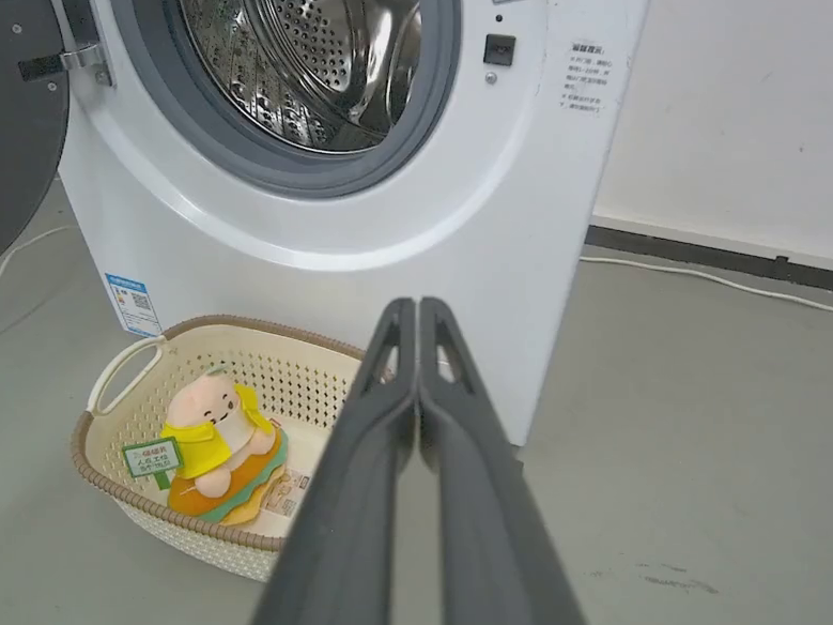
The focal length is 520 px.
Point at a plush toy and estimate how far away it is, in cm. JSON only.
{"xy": [233, 446], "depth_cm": 54.5}
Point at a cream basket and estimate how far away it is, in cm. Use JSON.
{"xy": [281, 361], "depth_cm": 64.3}
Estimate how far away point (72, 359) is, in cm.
78.9
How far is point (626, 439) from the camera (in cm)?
69.8
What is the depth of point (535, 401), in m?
0.588
